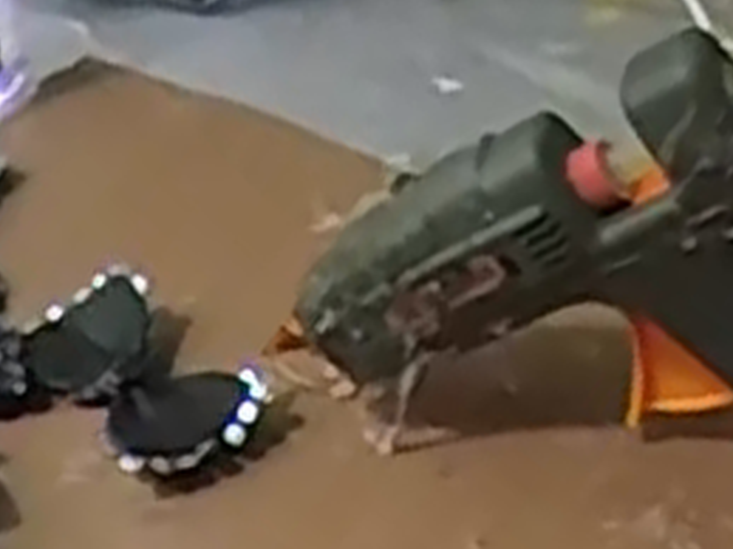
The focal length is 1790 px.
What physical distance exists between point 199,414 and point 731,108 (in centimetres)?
20.2

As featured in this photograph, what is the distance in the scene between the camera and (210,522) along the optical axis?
0.555 m

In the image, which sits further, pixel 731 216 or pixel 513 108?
pixel 513 108

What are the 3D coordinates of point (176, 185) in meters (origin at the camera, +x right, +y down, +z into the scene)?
(-0.071, -0.033, 0.692)

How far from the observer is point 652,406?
562mm

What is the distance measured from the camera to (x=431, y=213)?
0.518 meters

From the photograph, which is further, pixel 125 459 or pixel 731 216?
pixel 125 459

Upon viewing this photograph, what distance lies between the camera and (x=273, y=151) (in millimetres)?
715

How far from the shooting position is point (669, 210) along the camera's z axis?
49.8 cm

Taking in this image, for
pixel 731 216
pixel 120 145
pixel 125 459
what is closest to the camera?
pixel 731 216

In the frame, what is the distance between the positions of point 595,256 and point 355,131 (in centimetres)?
27.0

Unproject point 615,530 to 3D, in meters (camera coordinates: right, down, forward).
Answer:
(0.076, 0.078, 0.539)

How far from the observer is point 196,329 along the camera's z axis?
2.085ft

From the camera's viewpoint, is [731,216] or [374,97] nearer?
[731,216]

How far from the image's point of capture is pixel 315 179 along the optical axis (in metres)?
0.692

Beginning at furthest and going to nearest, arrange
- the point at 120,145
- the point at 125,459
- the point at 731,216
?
the point at 120,145, the point at 125,459, the point at 731,216

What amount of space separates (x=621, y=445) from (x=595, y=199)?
96mm

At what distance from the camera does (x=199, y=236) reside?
26.11 inches

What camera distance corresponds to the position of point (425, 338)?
541 mm

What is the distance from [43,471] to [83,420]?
22mm

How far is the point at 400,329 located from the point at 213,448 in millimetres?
75

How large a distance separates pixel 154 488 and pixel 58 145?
19.4cm

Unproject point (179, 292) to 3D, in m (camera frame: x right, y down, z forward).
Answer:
(-0.066, 0.007, 0.648)
